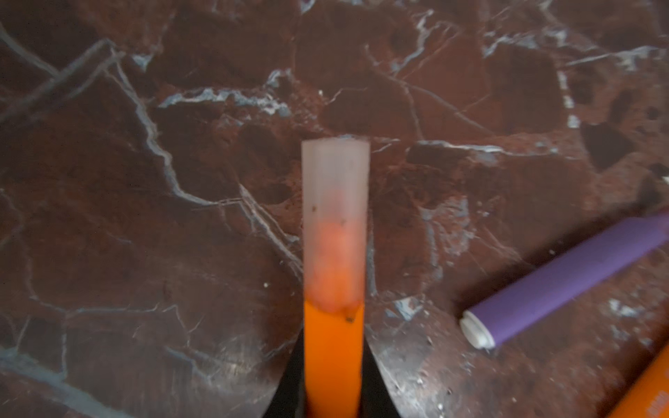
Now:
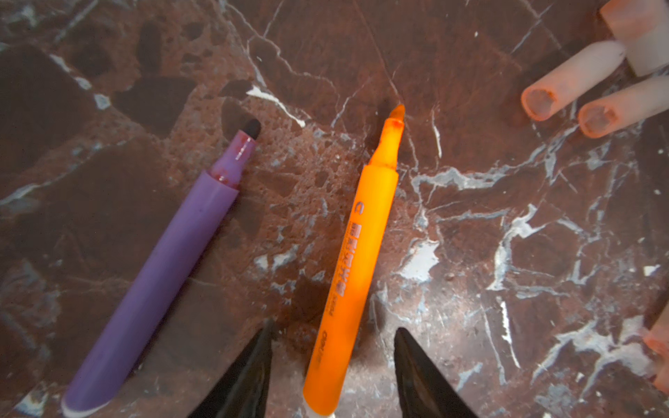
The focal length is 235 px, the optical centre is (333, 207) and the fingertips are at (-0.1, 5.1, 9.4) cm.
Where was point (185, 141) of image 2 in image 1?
[609, 184]
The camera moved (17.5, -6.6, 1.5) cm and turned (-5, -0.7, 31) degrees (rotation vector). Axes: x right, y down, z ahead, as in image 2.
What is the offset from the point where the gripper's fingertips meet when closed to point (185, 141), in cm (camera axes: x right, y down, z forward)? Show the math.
Match in image 1: (609, 184)
Lens distortion: small
With the camera's turn undone = (609, 184) rotated by (5, 0.7, -31) degrees = (567, 15)
Parallax in x = 567 - 185 = 382 px
Pixels from centre = 567 - 333 = 234 px
Depth = (focal length * move right - pixels from centre * move ahead) / parallax = (235 * 17.5 - 234 * 1.5) / 382 = (4112.5 - 351) / 382 = 3761.5 / 382 = 9.8 cm
Right of the camera ~ -6.2 cm
Down from the camera ~ -2.6 cm
Offset = (right, down, depth) - fingertips = (-6.2, -2.6, 9.8) - (-0.1, 5.1, 9.4) = (-6.1, -7.7, 0.4) cm
Between the fingers? no
